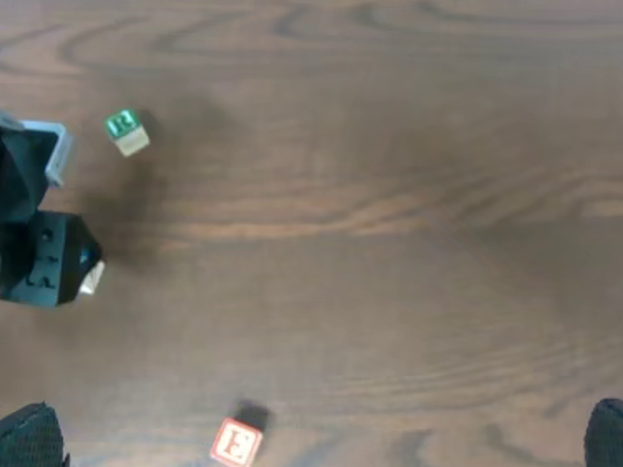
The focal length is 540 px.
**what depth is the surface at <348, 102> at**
57.3 centimeters

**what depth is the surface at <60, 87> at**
58.5 centimeters

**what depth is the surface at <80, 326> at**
48.2 centimeters

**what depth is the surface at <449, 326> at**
47.8 centimeters

